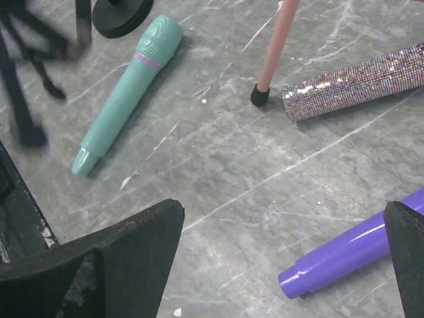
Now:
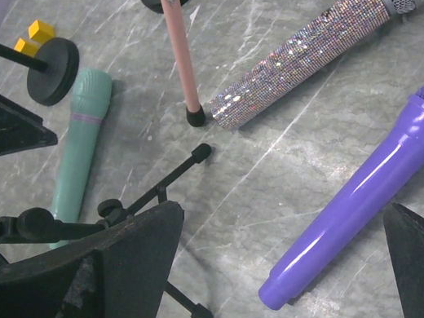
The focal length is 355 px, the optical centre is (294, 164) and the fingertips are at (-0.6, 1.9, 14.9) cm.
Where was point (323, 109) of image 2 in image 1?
[386, 130]
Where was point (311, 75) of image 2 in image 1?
[386, 96]
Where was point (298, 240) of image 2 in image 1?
[329, 243]
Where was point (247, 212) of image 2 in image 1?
[283, 200]
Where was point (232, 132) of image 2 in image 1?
[292, 122]
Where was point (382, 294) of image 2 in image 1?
[395, 315]
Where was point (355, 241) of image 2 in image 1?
[383, 259]
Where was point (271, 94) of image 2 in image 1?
[345, 100]
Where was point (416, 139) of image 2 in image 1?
out of view
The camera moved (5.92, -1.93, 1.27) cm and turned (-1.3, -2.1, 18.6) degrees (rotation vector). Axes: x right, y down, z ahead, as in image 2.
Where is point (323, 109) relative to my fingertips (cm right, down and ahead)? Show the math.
Same point in image 1: (386, 130)
Lens distortion: small
Without the rotation = (386, 130) rotated by (1.3, 2.1, -18.6) degrees = (383, 92)
Shift in x = 383 − 323 = 60 px
Pixels from centre = 383 − 294 = 89 px
Depth = (focal length × move right − pixels from centre × move ahead) / shift = (355 × 5.92 − 89 × 1.27) / 60 = (2101.6 − 113.03) / 60 = 1988.57 / 60 = 33.1 cm
Right of the camera = (x − centre x) × depth / focal length = (323 − 294) × 33.1 / 355 = 2.7 cm
Down from the camera = (y − centre y) × depth / focal length = (109 − 164) × 33.1 / 355 = -5.1 cm
Offset = (right, down, depth) − fingertips = (2.7, -5.1, 33.1) − (-0.6, 1.9, 14.9) = (3.3, -7.0, 18.2) cm
Would the fingertips close on that exact spot? no
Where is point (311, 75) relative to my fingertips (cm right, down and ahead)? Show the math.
Same point in image 1: (386, 96)
Lens distortion: small
Without the rotation = (386, 96) rotated by (1.3, 2.1, -18.6) degrees = (372, 59)
Shift in x = 372 − 311 = 61 px
Pixels from centre = 372 − 294 = 78 px
Depth = (focal length × move right − pixels from centre × move ahead) / shift = (355 × 5.92 − 78 × 1.27) / 61 = (2101.6 − 99.06) / 61 = 2002.54 / 61 = 32.8 cm
Right of the camera = (x − centre x) × depth / focal length = (311 − 294) × 32.8 / 355 = 1.6 cm
Down from the camera = (y − centre y) × depth / focal length = (75 − 164) × 32.8 / 355 = -8.2 cm
Offset = (right, down, depth) − fingertips = (1.6, -8.2, 32.8) − (-0.6, 1.9, 14.9) = (2.2, -10.1, 17.9) cm
Would the fingertips close on that exact spot? no
